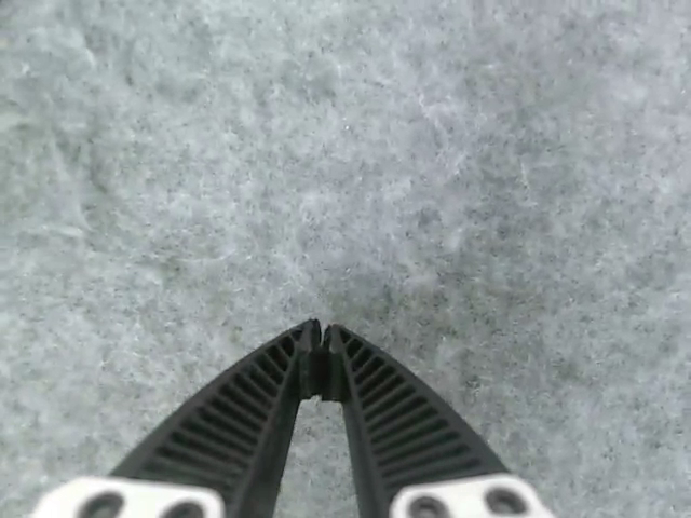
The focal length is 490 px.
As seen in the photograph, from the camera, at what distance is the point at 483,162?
6.61 inches

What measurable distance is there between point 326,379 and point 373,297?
4.3 centimetres

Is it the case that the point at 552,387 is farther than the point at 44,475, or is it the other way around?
the point at 552,387

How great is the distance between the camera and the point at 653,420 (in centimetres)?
16.8

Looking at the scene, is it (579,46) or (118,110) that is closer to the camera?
(118,110)

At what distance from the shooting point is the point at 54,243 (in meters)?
0.150

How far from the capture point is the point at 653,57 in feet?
0.591

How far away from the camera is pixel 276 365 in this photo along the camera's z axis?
11.7 cm

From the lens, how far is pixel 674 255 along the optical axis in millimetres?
174

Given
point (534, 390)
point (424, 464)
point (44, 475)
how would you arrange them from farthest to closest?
point (534, 390) → point (44, 475) → point (424, 464)

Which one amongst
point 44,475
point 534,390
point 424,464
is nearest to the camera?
point 424,464

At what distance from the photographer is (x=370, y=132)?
164 mm

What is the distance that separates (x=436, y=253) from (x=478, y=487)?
0.312ft

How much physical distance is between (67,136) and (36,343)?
6.4 centimetres

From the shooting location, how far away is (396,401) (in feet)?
0.335

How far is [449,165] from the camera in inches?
6.55

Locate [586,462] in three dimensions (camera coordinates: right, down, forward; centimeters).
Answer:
(8.2, 7.0, 16.4)

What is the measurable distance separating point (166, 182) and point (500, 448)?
0.138 m

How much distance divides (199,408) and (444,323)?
0.091 meters

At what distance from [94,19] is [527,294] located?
6.57 inches

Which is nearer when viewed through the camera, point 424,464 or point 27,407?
point 424,464

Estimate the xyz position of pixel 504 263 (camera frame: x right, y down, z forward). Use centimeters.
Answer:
(5.6, 0.4, 16.6)

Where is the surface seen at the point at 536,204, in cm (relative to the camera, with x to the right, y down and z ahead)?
(6.7, -1.7, 16.9)
